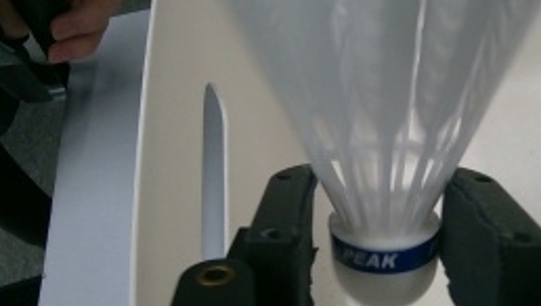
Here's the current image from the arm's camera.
point <68, 158> z-depth ... 33.7 centimetres
shuttlecock (x, y) ... <386, 156>
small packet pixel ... not in frame
